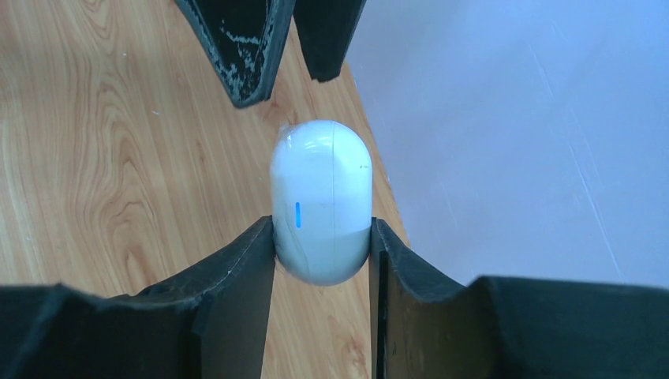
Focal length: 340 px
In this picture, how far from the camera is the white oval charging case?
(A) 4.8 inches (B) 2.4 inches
(A) 4.8 inches
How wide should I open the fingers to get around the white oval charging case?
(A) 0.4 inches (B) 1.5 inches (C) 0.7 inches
(B) 1.5 inches
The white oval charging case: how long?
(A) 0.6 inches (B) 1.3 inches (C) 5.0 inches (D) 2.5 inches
(D) 2.5 inches
